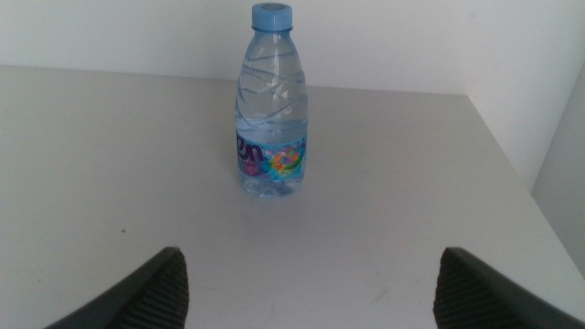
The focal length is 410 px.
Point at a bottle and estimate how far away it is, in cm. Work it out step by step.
Pixel: (271, 100)
Endpoints: (236, 100), (306, 100)
Span in pixels = 306 − 236 = 70 px
Physical span ≈ 6.1 cm
Depth = focal length × physical span / span in pixels = 410 × 6.1 / 70 = 35.7 cm
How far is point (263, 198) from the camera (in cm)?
38.9
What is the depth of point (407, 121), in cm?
55.1
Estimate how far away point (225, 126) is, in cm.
51.6
